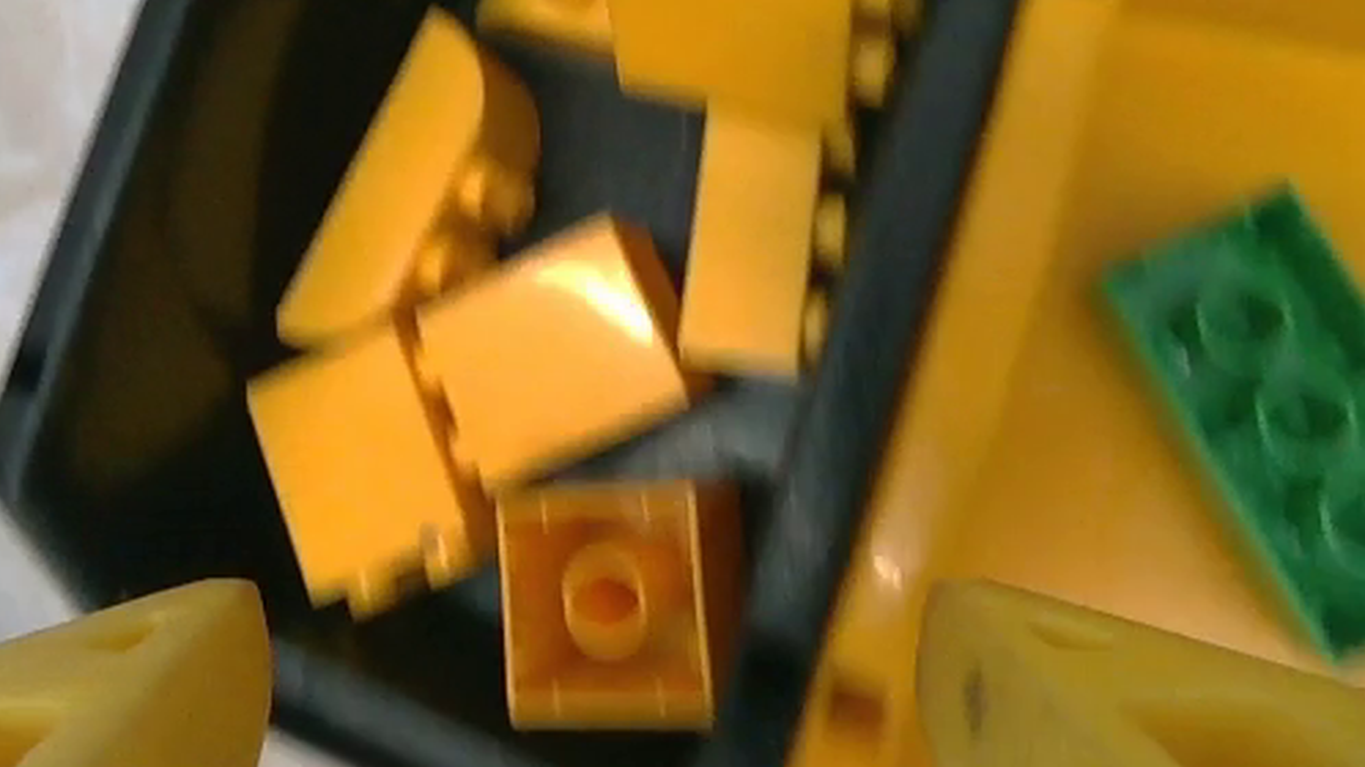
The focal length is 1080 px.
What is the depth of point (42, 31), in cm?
26.7
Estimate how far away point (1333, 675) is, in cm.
16.3
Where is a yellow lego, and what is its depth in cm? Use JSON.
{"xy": [620, 573], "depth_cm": 16.5}
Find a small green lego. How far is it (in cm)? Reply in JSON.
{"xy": [1314, 428], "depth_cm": 15.8}
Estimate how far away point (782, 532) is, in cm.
12.3
